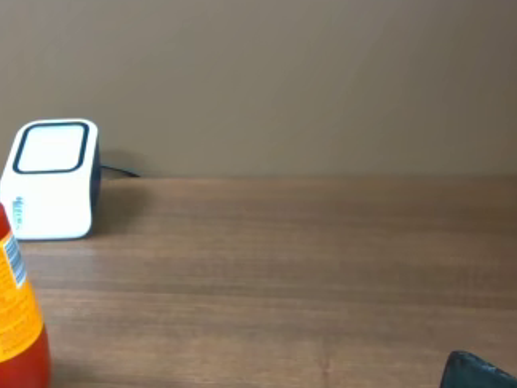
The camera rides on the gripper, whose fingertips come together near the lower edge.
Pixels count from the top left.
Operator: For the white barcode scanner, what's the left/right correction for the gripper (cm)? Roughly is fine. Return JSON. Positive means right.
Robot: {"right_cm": -14}
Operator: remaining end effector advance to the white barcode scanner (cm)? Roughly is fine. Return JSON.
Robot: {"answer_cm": 39}
